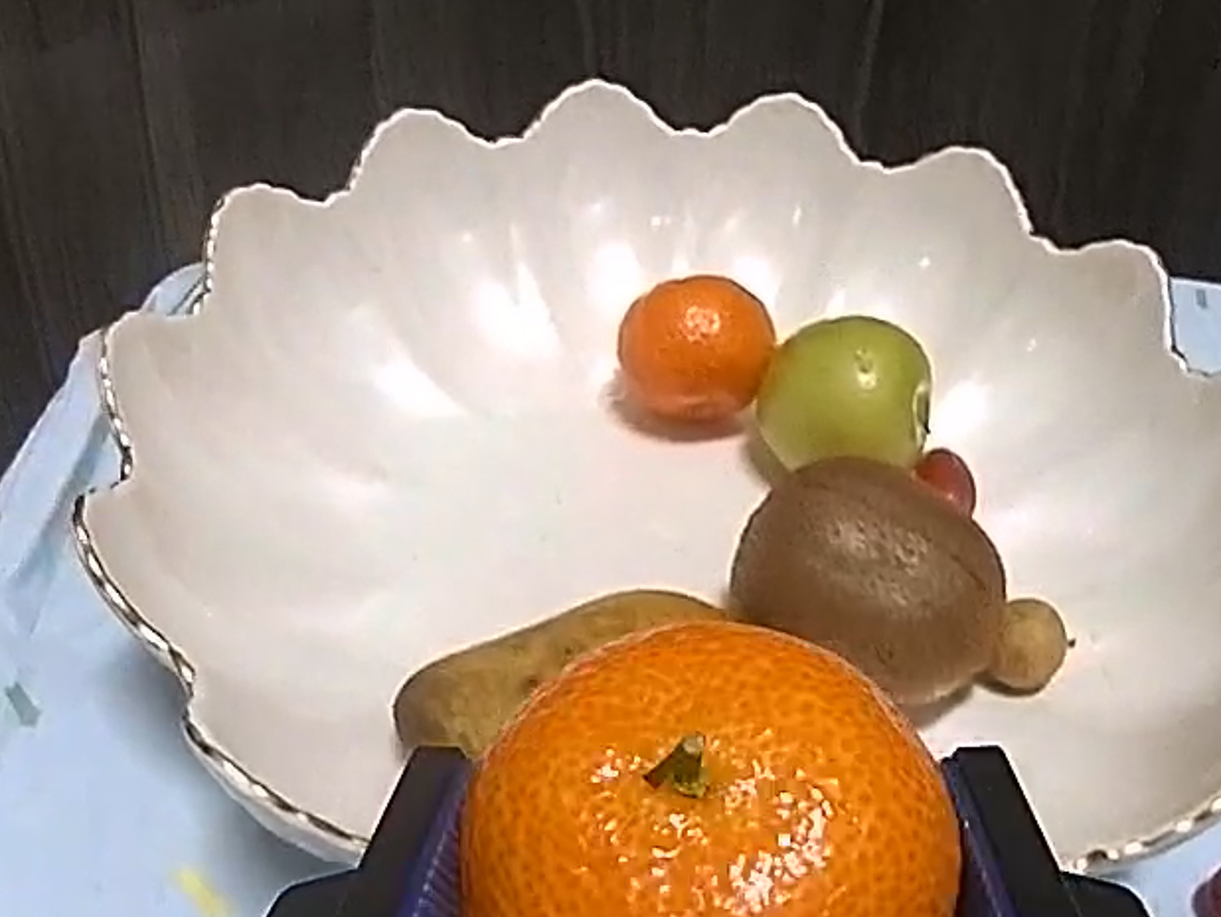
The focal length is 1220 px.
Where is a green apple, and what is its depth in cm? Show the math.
Pixel: (844, 384)
Edges: (759, 394), (929, 391)
Span in the image = sqrt((929 - 759)^2 + (394 - 391)^2) = 170 px
Actual span ≈ 4.4 cm
Depth = focal length * actual span / span in the image = 1220 * 4.4 / 170 = 31.6 cm
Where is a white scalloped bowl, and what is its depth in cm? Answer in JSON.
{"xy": [384, 455], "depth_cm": 32.0}
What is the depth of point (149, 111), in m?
0.435
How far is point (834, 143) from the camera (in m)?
0.374
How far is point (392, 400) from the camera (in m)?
0.329
